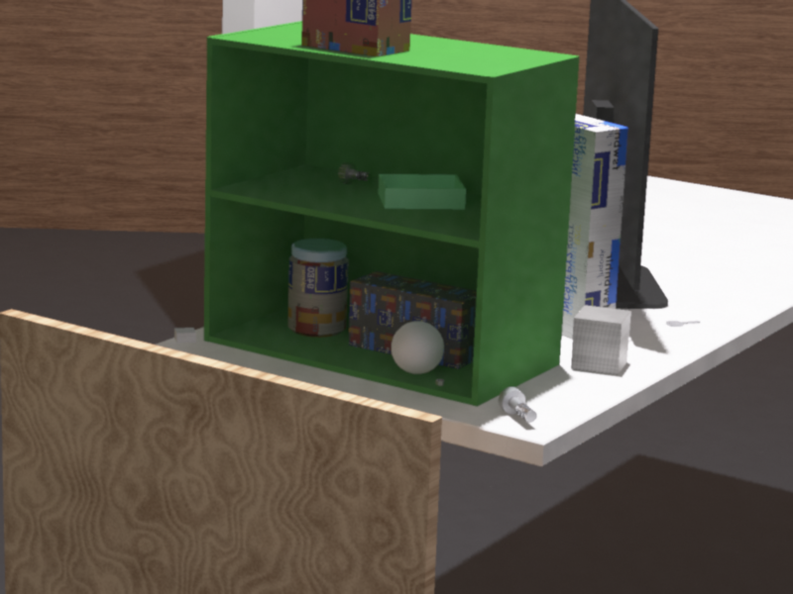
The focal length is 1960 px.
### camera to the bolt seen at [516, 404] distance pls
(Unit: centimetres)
About 236 cm.

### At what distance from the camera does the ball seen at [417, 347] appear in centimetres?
About 246 cm.

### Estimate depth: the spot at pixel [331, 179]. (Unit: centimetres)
About 265 cm.

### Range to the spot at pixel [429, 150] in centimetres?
About 262 cm.

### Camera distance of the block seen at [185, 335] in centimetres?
About 261 cm.

